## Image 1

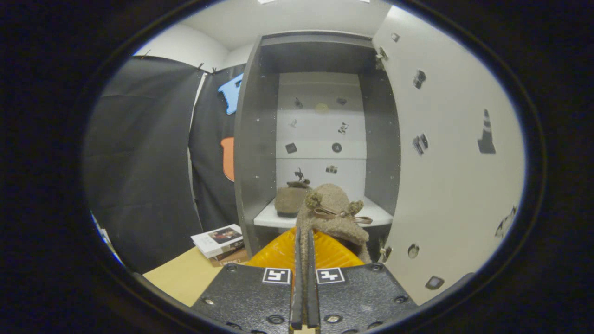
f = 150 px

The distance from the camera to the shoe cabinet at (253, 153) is 35.3 cm.
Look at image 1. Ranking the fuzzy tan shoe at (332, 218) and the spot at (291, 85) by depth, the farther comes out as the spot at (291, 85).
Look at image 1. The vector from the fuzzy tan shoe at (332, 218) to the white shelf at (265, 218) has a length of 25.1 cm.
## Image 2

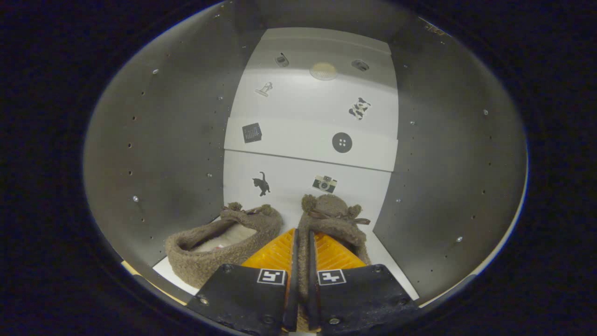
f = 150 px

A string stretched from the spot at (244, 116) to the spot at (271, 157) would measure 7.8 cm.
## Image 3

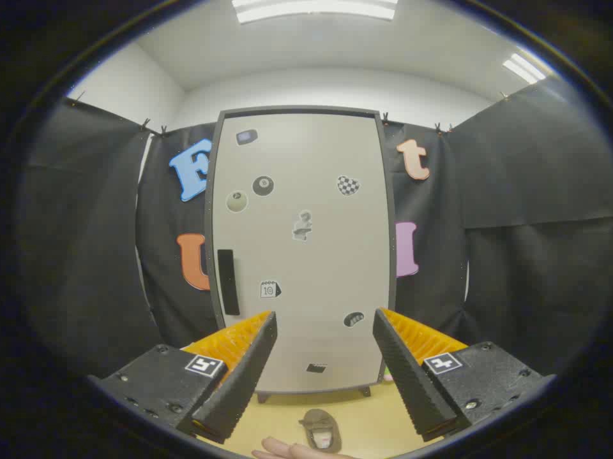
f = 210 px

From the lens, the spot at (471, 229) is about 83.4 cm away.
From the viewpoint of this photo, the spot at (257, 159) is 38.5 cm away.
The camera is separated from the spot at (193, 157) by 97.6 cm.
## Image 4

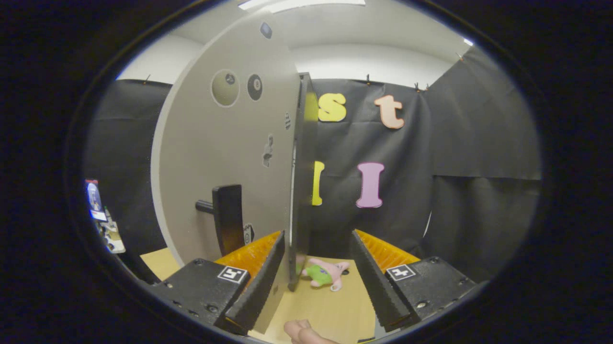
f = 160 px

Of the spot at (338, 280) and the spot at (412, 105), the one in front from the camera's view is the spot at (338, 280).
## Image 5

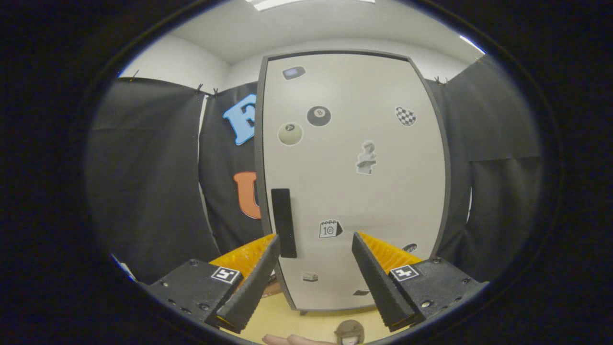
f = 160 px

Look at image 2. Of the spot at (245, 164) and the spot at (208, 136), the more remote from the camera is the spot at (245, 164).
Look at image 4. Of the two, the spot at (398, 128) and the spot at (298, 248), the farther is the spot at (398, 128).
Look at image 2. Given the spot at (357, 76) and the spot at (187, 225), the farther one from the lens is the spot at (357, 76).
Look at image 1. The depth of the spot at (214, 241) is 52.6 cm.
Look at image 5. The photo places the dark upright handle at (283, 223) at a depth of 26.1 cm.
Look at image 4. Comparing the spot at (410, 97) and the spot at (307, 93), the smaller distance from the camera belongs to the spot at (307, 93).
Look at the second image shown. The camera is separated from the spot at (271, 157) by 19.9 cm.
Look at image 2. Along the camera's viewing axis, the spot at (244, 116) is 18.8 cm out.
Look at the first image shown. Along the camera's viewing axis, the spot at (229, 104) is 78.0 cm out.
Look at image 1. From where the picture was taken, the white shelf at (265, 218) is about 36.0 cm away.
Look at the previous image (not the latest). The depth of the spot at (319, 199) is 100.8 cm.
